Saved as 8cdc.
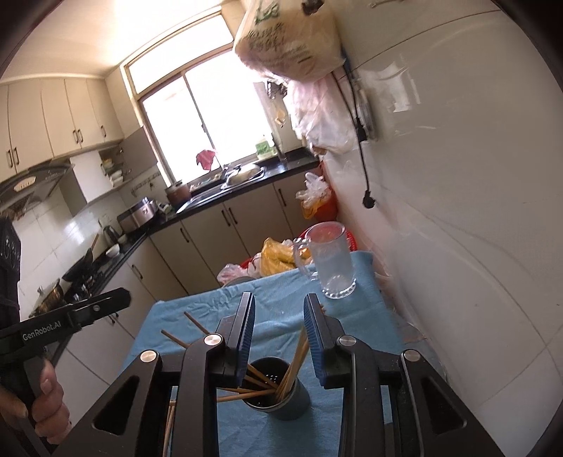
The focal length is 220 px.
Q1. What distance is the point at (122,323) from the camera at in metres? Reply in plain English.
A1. The z-distance from the camera to the point at (122,323) is 1.02 m.

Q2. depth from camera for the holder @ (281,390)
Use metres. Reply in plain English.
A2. The holder @ (281,390) is at a depth of 0.24 m.

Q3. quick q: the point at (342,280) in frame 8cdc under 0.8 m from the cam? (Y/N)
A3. Y.

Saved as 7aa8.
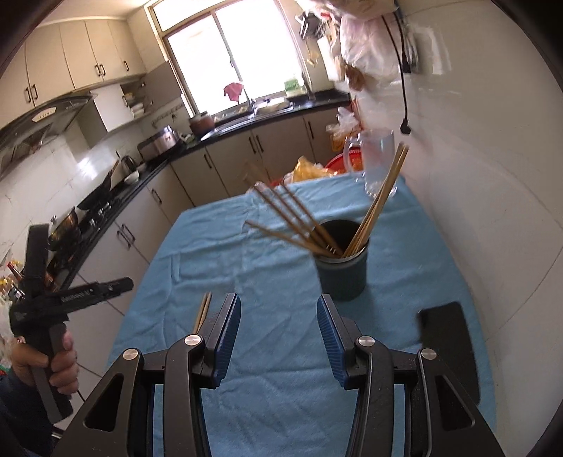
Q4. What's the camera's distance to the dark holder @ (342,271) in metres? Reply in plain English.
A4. The dark holder @ (342,271) is at a depth of 0.26 m.

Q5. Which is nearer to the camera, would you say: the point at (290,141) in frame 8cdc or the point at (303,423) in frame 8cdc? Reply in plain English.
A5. Between the point at (290,141) in frame 8cdc and the point at (303,423) in frame 8cdc, the one closer to the camera is the point at (303,423) in frame 8cdc.

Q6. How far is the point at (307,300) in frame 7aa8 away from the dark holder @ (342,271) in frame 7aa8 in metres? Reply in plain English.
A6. The point at (307,300) in frame 7aa8 and the dark holder @ (342,271) in frame 7aa8 sit about 0.10 m from each other.

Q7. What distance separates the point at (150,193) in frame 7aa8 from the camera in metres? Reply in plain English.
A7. Measured from the camera, the point at (150,193) in frame 7aa8 is 1.28 m away.

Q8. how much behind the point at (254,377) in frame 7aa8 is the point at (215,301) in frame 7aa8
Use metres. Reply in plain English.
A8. The depth of the point at (215,301) in frame 7aa8 minus the depth of the point at (254,377) in frame 7aa8 comes out to 0.12 m.

